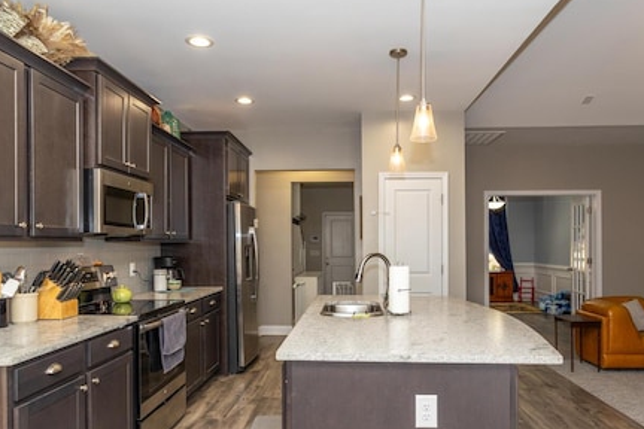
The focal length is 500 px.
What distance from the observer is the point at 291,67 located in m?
3.96

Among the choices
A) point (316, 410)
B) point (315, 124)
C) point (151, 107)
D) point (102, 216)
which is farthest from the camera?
point (315, 124)

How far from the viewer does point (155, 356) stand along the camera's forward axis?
3.11 m

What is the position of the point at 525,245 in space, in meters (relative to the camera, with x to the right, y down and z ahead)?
(4.45, 0.68, 10.75)

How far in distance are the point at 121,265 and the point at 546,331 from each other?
583 centimetres

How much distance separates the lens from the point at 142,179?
355 cm

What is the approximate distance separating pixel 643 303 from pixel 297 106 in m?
4.14

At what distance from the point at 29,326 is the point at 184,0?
77.0 inches

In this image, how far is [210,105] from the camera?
16.5 ft

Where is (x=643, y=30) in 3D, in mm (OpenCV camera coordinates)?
(2866, -1632, 4512)

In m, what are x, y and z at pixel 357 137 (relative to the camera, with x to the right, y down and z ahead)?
(0.43, -0.92, 6.07)

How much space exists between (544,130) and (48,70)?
5435 millimetres

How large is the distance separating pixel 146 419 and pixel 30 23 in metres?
2.26

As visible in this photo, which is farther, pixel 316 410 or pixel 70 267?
pixel 70 267

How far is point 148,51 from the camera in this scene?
3615 mm

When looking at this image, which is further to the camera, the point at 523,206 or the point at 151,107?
the point at 523,206

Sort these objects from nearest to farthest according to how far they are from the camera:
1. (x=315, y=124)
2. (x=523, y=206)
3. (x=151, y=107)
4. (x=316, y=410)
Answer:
1. (x=316, y=410)
2. (x=151, y=107)
3. (x=315, y=124)
4. (x=523, y=206)

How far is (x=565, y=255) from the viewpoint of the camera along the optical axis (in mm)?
9309

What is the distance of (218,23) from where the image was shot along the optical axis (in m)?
3.18

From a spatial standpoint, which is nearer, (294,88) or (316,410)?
(316,410)

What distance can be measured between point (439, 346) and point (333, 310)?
46.1 inches

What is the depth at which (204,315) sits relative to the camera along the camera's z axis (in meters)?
4.34

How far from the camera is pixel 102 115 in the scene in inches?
117
